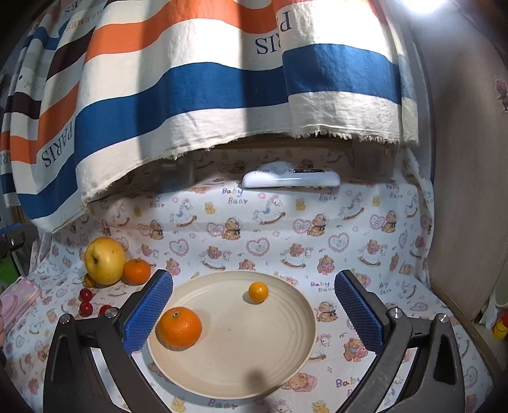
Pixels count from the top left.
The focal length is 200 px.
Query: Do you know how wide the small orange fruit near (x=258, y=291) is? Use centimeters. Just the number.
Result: 2.8
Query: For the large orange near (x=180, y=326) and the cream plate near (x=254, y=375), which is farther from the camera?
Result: large orange
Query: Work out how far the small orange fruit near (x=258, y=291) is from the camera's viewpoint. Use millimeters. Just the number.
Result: 240
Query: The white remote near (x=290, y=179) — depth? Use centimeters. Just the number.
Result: 25.8
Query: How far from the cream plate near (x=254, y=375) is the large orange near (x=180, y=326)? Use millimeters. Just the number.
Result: 91
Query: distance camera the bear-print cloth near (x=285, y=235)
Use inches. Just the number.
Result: 11.6
